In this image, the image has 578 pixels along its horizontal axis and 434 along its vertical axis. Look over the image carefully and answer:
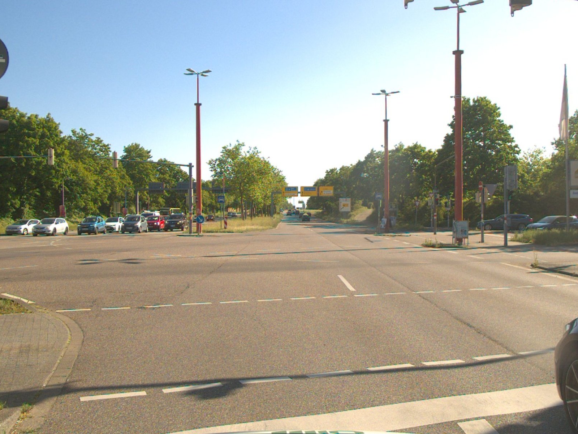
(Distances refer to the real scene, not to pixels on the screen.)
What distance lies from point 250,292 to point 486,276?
6.86 metres

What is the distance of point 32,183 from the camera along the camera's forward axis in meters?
70.7

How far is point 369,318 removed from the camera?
357 inches

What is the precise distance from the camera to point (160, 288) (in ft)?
40.9

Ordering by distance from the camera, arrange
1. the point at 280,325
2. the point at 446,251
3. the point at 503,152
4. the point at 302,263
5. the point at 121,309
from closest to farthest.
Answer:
the point at 280,325 < the point at 121,309 < the point at 302,263 < the point at 446,251 < the point at 503,152

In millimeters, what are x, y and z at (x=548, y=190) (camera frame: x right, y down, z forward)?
(31163, -3014, 70155)

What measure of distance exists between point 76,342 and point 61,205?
68092mm

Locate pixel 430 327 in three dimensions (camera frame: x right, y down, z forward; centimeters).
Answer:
(202, 149, 830)

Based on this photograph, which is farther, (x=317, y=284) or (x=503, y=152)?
(x=503, y=152)

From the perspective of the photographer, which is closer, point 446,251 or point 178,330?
point 178,330

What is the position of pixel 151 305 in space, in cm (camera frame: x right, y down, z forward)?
(-245, 149, 1036)

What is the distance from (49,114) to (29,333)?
208 ft

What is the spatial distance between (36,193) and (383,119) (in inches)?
1612

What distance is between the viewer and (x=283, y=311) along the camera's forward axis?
9.64 m

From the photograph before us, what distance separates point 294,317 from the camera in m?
9.03

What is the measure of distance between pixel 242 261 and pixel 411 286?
7.76 metres

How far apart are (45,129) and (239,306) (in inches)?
2409

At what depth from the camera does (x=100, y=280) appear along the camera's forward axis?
13.8 metres

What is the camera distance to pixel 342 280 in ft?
45.9

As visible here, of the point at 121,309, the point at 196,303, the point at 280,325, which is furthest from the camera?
the point at 196,303

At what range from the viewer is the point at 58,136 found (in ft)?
216

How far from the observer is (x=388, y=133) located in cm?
5508

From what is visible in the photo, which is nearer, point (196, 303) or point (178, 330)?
point (178, 330)
